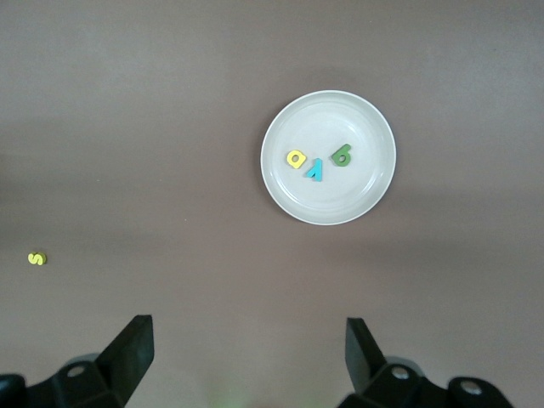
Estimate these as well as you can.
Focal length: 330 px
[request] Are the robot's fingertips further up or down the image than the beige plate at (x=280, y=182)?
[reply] The robot's fingertips are further down in the image.
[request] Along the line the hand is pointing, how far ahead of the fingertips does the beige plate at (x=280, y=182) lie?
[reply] Roughly 0.351 meters ahead of the tips.
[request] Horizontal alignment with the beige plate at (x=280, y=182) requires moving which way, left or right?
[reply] Pretty sure it's right.
